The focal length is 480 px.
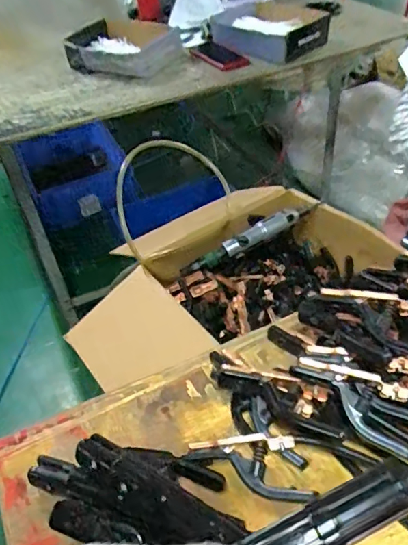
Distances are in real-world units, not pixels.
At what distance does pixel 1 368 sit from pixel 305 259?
1.617m

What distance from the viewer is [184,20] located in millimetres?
1351

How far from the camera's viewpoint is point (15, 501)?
0.434 meters

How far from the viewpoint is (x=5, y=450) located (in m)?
0.470

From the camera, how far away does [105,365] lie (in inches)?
33.59

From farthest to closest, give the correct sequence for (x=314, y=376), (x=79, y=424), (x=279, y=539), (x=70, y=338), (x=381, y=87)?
(x=381, y=87) > (x=70, y=338) > (x=79, y=424) > (x=314, y=376) > (x=279, y=539)

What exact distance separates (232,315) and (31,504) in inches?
19.60

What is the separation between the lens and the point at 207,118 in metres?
2.338

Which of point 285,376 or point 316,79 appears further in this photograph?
point 316,79

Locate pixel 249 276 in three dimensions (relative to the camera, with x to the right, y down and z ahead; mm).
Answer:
(84, 9, 898)

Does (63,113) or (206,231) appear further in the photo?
(63,113)

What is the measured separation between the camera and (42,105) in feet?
3.835

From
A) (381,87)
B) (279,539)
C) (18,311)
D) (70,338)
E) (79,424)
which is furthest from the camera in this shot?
(18,311)

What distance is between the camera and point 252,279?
2.928ft

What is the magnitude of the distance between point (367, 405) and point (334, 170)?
1.574 m

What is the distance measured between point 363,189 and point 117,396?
1600 millimetres

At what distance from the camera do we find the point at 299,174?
80.54 inches

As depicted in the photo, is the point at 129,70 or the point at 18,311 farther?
the point at 18,311

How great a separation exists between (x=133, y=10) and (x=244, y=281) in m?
1.057

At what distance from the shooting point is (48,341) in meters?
1.923

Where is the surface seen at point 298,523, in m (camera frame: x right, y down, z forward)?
(0.054, 0.142, 0.265)

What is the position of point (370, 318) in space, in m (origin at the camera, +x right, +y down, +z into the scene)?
(0.152, 0.042, 0.440)

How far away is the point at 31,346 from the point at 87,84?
1.152 meters
